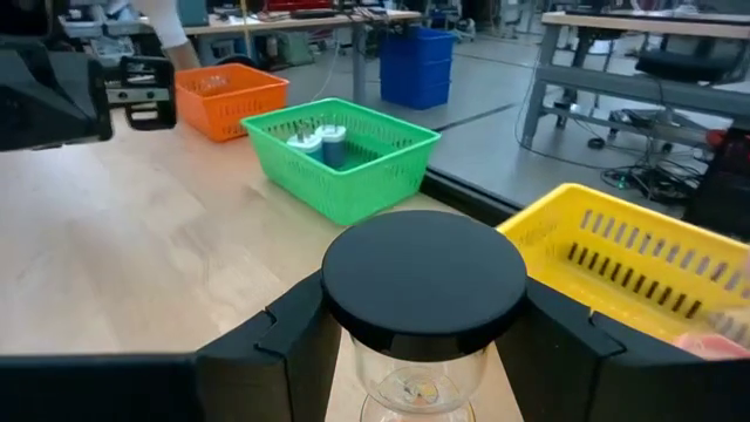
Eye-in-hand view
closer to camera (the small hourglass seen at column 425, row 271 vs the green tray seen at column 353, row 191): small hourglass
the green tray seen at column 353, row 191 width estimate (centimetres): 17
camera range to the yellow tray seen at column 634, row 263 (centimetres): 23
